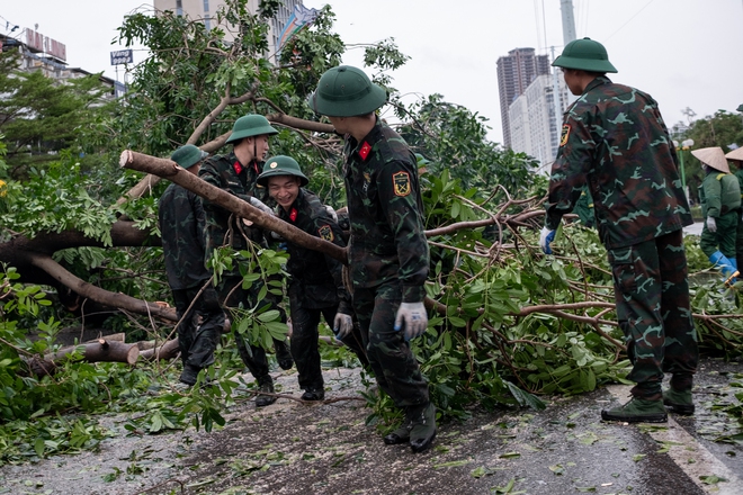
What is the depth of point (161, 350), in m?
7.160
